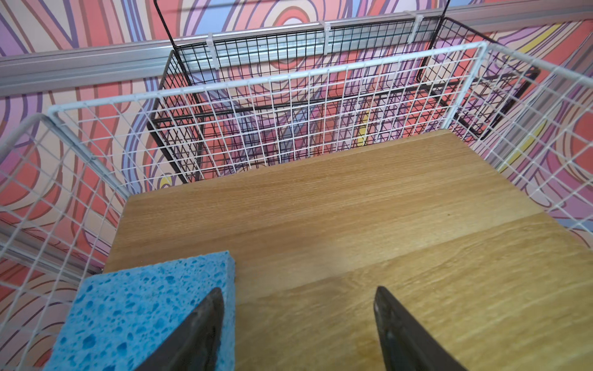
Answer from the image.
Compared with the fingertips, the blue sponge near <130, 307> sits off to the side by 79 mm to the left.
